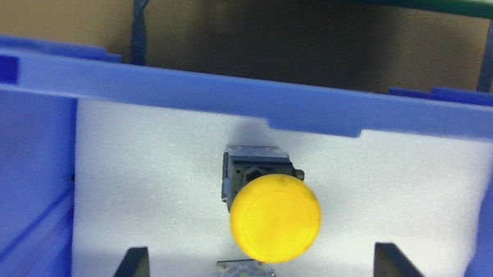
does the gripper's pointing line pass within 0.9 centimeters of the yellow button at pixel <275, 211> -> No.
